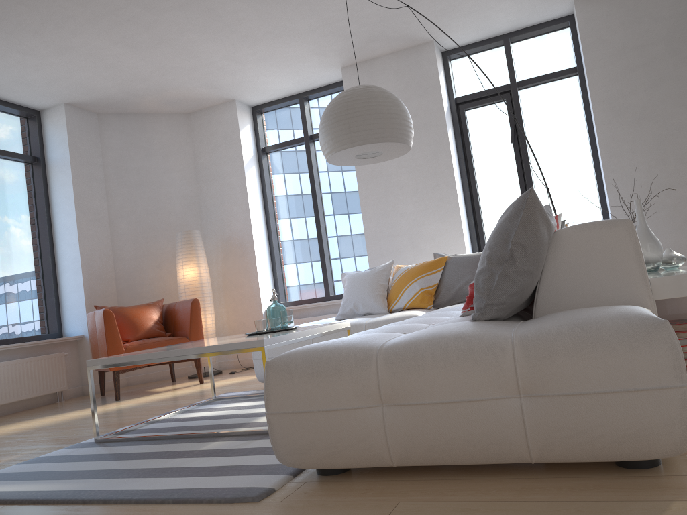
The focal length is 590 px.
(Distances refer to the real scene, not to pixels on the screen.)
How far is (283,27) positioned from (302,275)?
2786 mm

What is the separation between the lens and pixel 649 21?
16.9 ft

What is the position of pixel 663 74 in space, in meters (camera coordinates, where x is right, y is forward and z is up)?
(2.75, 5.10, 1.57)

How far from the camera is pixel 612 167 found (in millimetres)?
5235

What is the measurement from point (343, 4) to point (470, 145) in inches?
80.5

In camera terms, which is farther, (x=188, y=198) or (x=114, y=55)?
(x=188, y=198)

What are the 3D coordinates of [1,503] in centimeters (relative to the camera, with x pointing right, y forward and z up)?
(-126, 219, -91)

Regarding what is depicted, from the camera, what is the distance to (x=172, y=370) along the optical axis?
602cm

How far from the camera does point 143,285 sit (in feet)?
21.4

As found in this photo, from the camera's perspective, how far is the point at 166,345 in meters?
5.34

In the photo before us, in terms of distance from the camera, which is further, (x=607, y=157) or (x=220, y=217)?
(x=220, y=217)

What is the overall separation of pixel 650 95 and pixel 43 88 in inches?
219

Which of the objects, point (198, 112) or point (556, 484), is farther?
point (198, 112)

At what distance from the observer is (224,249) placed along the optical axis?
6.73 meters

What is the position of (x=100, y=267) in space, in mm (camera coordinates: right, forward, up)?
(-2554, 6265, -109)

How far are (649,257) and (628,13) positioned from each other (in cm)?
311

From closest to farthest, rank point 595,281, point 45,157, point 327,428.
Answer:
point 327,428 < point 595,281 < point 45,157

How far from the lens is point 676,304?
2533mm

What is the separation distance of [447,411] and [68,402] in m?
4.85

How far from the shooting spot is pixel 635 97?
204 inches

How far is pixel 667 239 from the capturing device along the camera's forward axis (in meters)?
5.06

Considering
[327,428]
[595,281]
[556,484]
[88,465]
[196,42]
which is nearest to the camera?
[556,484]

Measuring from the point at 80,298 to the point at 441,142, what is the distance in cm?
393
